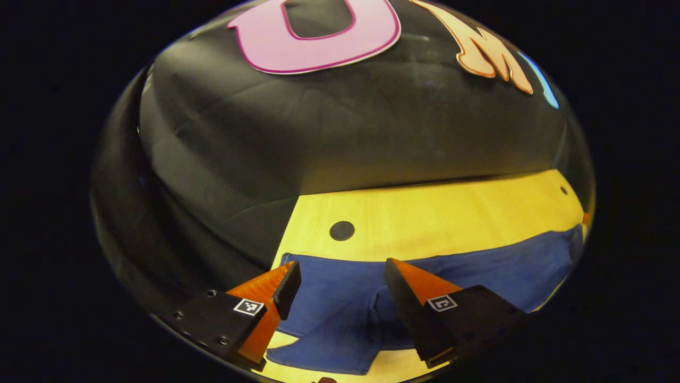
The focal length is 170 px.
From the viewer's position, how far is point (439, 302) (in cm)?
5.9
